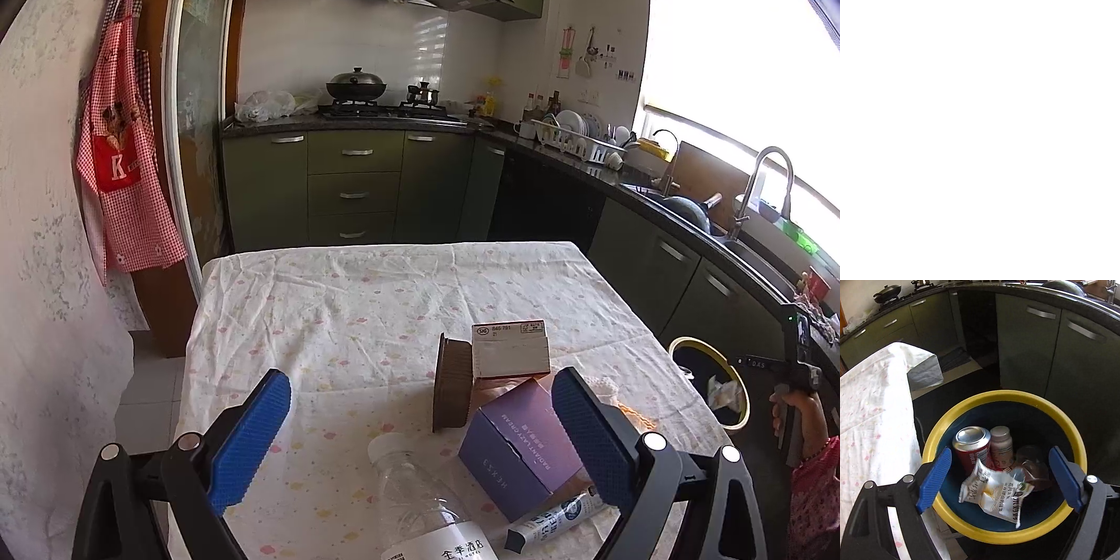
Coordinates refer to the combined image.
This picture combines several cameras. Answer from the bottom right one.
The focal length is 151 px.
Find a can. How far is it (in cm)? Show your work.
Pixel: (971, 445)
Edge pixels: (957, 456), (990, 439)
Size in the image = √((990 - 957)² + (456 - 439)²) = 37 px
Real size ≈ 5.8 cm
Depth = focal length · real size / size in the image = 151 · 5.8 / 37 = 23.7 cm
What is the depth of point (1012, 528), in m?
0.15
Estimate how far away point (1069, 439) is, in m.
0.21
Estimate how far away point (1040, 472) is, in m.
0.25
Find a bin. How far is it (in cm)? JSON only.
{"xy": [1001, 396], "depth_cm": 25.7}
